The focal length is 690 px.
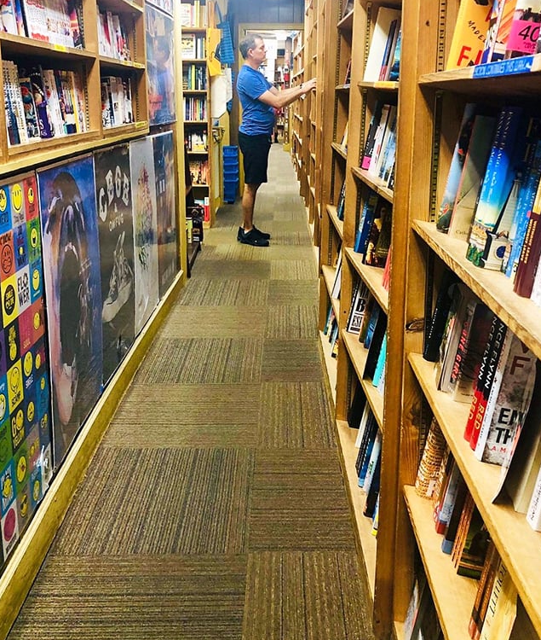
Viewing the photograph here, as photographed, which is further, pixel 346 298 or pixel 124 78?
pixel 124 78

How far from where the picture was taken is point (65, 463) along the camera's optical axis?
2238 mm

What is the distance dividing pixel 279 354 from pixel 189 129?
400 centimetres

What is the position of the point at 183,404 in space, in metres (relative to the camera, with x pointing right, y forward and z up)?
(-0.37, 2.98, -0.36)

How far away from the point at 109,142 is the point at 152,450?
1.19 m

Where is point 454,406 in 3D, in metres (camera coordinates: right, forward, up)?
(0.34, 1.28, -0.16)

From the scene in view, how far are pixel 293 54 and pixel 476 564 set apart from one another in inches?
475

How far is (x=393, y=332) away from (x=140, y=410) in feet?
5.30

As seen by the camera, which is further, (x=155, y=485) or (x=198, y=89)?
(x=198, y=89)

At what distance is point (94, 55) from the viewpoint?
95.3 inches

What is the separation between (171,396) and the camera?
3.06 metres

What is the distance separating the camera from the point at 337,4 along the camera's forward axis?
3.16m

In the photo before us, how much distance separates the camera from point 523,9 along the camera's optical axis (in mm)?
977

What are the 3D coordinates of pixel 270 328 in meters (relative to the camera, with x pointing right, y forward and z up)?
(0.00, 3.97, -0.05)

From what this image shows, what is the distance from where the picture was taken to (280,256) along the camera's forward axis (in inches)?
226

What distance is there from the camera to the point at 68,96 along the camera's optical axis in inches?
92.5

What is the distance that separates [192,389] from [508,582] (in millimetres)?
2243

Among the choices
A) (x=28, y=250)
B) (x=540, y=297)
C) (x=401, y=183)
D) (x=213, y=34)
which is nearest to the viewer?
(x=540, y=297)

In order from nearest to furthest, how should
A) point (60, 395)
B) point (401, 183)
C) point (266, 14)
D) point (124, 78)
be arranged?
point (401, 183) → point (60, 395) → point (124, 78) → point (266, 14)

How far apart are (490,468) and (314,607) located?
925 mm

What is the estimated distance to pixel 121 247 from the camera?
2994mm

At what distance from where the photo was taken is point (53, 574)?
191 cm

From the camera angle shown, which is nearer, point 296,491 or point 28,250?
point 28,250
